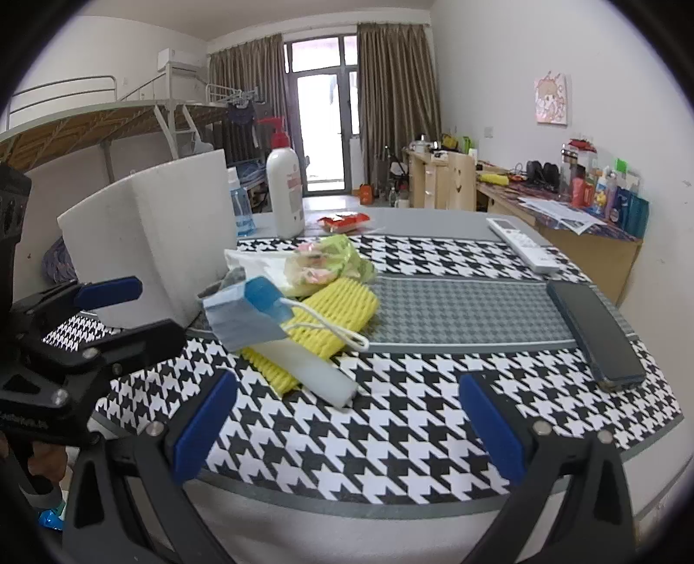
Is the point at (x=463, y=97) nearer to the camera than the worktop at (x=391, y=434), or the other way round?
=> The worktop at (x=391, y=434), by the look of it.
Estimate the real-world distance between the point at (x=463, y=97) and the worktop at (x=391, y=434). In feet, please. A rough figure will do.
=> About 10 feet, straight-line.
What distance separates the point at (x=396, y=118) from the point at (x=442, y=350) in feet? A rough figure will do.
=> 13 feet or so.
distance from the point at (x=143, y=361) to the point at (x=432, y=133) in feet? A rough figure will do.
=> The distance is about 13 feet.
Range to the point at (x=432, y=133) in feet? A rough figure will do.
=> About 10 feet from the camera.
